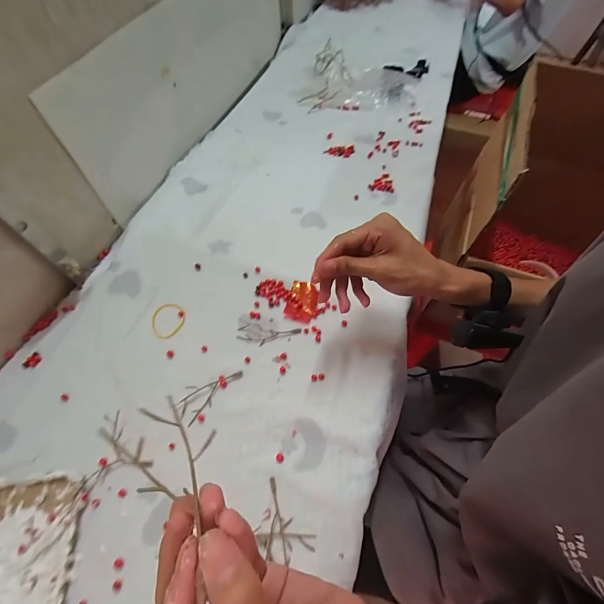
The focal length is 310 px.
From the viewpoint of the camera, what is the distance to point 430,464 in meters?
0.427

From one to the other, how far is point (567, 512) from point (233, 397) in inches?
11.92

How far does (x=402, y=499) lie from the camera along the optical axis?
43.7cm

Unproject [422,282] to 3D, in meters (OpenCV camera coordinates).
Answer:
(0.113, -0.018, 0.295)

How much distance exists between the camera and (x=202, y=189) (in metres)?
0.569

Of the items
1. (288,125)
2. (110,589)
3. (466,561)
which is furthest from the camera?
(288,125)

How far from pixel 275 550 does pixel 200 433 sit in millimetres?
134

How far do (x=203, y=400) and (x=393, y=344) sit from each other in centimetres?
24.2

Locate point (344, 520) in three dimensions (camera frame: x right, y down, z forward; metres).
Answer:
(0.041, 0.213, 0.307)

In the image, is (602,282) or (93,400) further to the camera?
(93,400)

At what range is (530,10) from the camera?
1142 mm

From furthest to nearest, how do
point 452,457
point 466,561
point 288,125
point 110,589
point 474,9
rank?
point 474,9 → point 288,125 → point 452,457 → point 466,561 → point 110,589

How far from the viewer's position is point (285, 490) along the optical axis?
319mm

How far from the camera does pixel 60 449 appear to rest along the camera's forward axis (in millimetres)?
343

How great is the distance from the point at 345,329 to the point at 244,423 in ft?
0.554

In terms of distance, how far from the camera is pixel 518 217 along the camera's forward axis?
62.7cm

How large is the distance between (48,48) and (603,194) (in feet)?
2.891

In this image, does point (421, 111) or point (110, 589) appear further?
point (421, 111)

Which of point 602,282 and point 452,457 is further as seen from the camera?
point 452,457

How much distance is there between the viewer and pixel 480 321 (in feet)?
1.063

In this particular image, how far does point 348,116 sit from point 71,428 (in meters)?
0.756

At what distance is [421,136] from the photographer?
0.669 metres

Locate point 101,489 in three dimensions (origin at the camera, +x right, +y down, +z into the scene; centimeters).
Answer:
(-20.6, 19.2, 32.3)
